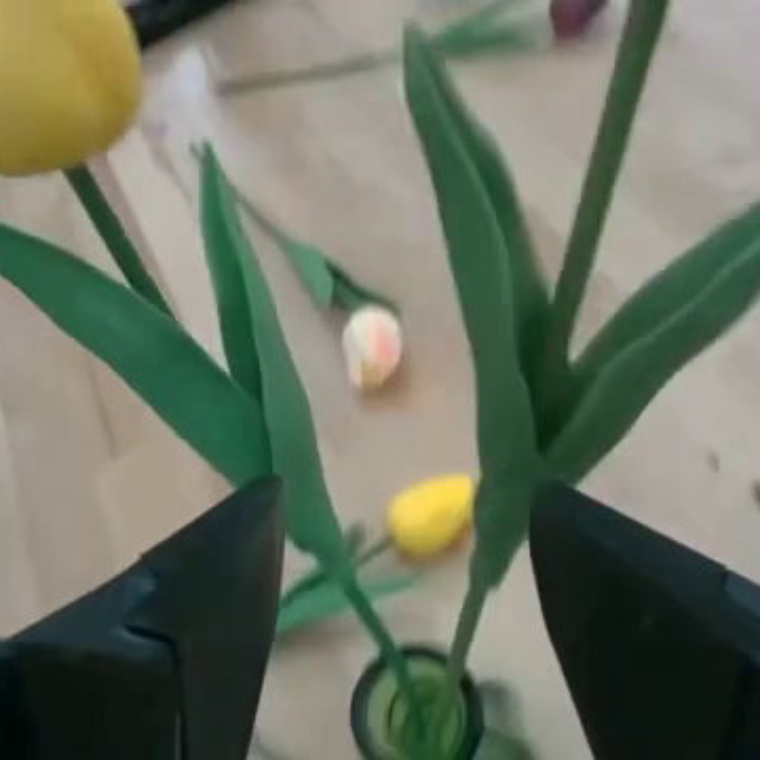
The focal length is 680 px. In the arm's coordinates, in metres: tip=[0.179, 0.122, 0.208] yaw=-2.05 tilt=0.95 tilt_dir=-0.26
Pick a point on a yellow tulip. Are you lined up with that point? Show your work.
Yellow tulip: at (13, 70)
Spot straight below the gripper: (523, 692)
Gap right in the picture ≈ -0.045 m
Gap up in the picture ≈ 0.050 m
Picture right, in the arm's axes = (cos(yaw), sin(yaw)) = (cos(-2.05), sin(-2.05)) = (-0.461, -0.887)
Picture up, in the arm's axes = (-sin(yaw), cos(yaw)) = (0.887, -0.461)
Move = gap right × picture right + gap up × picture up = -0.045 × (-0.461, -0.887) + 0.050 × (0.887, -0.461) = (0.065, 0.017) m
Target = tip + move = (0.179, 0.122) + (0.065, 0.017) = (0.244, 0.139) m
Distance to move = √(0.065² + 0.017²) = 0.067 m
Lined up (within 0.02 m)? 0.067 ≥ 0.02, so no
